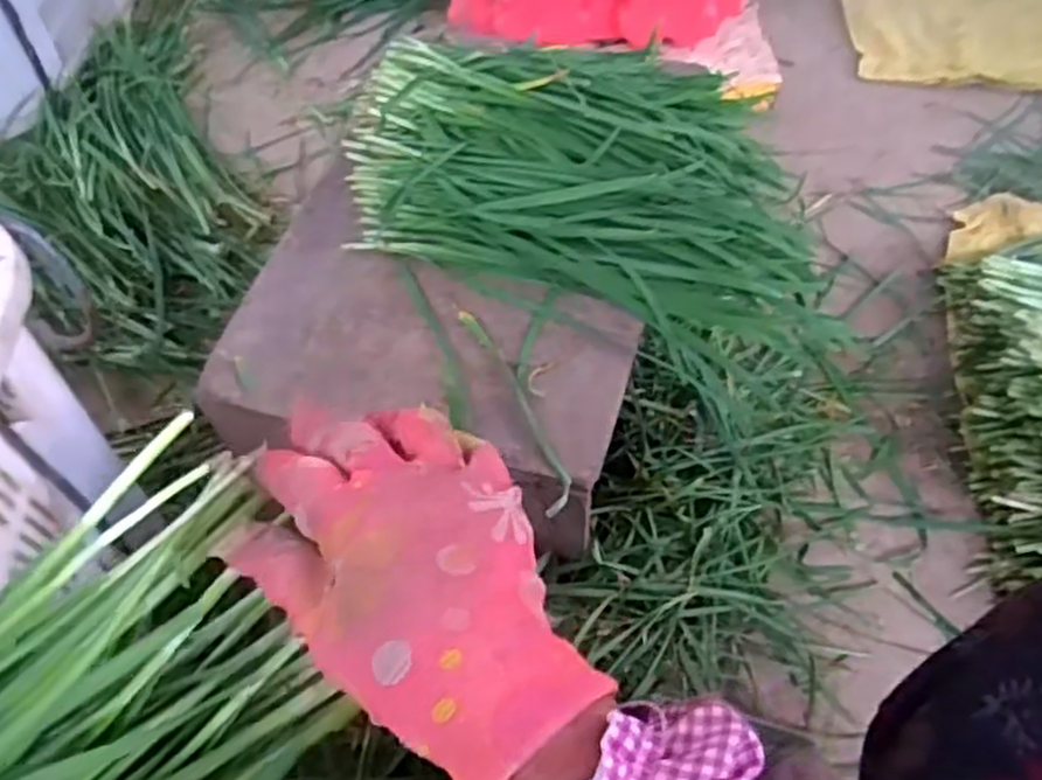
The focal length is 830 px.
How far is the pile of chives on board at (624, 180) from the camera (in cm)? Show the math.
Edge pixels: (349, 129), (814, 256)
Actual span ≈ 38.1 cm
Span in the image = √((814 − 349)² + (256 − 129)²) = 482 px
Distance from the camera = focal length × actual span / span in the image = 830 × 38.1 / 482 = 65.6 cm
